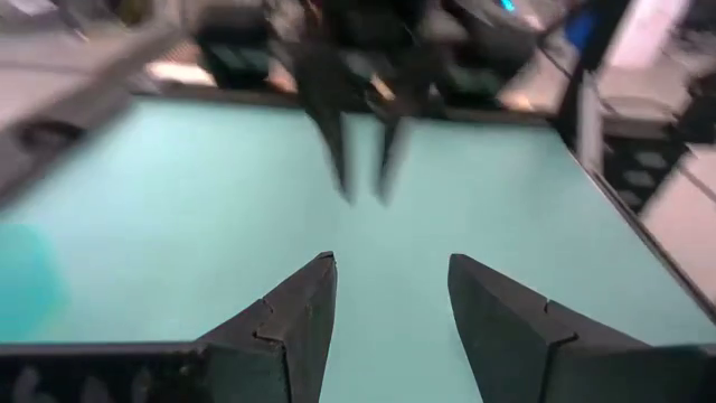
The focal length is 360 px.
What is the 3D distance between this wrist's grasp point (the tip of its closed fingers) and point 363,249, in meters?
0.276

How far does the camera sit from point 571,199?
0.480 meters

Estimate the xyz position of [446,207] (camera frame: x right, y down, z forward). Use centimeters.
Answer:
(10.6, 0.3, 44.8)

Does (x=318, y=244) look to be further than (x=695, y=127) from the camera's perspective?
No

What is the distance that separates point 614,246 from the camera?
41.4 cm

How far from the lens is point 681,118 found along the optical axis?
23.12 inches

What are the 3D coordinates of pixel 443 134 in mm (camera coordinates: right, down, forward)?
(135, -115, 595)

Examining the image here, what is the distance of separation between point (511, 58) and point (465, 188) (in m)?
0.292

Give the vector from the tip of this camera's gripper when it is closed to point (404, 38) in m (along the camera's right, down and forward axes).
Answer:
(0.014, -0.113, 0.094)

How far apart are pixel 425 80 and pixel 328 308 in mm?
150

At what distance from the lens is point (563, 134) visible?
60.6 cm

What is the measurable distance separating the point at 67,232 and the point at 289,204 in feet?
0.749

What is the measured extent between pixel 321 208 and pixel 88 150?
33.7 cm

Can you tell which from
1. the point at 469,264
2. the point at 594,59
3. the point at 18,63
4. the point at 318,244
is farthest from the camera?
the point at 18,63

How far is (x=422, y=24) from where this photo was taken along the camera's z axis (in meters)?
0.203

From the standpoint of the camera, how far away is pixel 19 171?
43.2 centimetres

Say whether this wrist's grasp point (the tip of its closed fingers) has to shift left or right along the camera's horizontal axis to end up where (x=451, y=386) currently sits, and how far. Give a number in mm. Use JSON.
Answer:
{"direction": "right", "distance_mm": 58}

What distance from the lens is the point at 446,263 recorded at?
375 mm

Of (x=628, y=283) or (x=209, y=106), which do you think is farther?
(x=209, y=106)

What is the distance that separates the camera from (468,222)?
1.410 ft

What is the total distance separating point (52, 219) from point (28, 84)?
2858 mm

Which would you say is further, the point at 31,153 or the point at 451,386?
the point at 31,153

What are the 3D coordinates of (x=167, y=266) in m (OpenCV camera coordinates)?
(-0.186, 0.060, 0.346)

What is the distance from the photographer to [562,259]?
0.392m

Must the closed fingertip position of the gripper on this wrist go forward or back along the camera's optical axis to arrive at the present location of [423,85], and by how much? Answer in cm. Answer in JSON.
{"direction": "forward", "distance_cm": 9.2}

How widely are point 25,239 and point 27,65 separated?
324.3 centimetres

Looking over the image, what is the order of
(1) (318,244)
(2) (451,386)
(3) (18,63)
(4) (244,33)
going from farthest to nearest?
1. (3) (18,63)
2. (1) (318,244)
3. (2) (451,386)
4. (4) (244,33)
